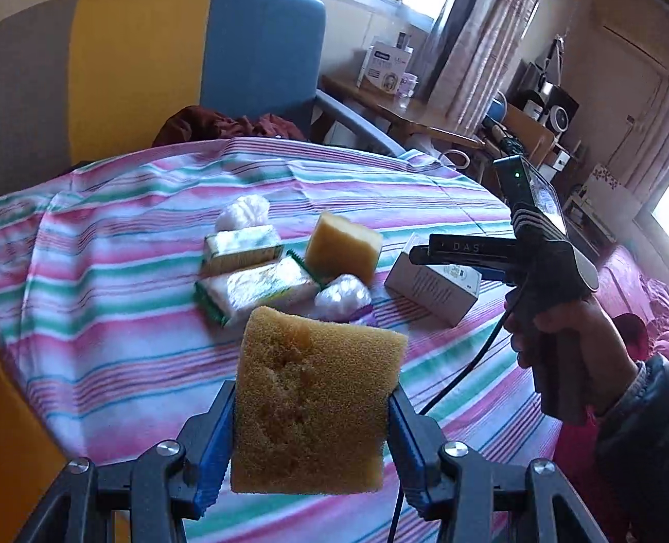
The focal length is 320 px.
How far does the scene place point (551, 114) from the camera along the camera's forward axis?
5.665 ft

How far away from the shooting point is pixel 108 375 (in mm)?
178

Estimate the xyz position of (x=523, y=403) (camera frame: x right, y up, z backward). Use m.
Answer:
(0.215, -0.141, -0.286)

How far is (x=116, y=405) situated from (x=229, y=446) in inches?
5.76

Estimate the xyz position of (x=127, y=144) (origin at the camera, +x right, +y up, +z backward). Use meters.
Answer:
(-0.560, 0.370, -0.688)

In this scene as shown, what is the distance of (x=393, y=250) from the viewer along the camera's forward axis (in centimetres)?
40.9

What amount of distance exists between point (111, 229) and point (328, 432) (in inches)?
12.22

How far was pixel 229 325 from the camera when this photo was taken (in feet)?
0.78

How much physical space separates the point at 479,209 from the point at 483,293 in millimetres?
297

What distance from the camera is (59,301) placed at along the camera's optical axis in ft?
0.68

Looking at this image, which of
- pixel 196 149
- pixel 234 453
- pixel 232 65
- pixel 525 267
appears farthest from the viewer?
pixel 232 65

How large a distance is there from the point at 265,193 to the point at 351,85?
99.9cm

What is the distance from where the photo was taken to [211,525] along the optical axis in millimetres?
136

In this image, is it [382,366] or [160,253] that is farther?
[160,253]

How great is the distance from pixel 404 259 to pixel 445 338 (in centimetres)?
9.6

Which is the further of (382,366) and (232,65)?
(232,65)

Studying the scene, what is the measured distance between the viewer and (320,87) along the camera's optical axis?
1.20m

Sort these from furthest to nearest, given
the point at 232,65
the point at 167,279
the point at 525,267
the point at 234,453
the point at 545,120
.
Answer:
the point at 545,120
the point at 232,65
the point at 167,279
the point at 525,267
the point at 234,453

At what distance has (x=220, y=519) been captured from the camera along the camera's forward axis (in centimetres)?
14.1

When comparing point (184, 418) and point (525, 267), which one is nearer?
point (184, 418)

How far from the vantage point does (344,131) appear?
142.9cm

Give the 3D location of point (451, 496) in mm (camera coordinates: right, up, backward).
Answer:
(29, -51, -57)

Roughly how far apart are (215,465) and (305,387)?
4.2cm
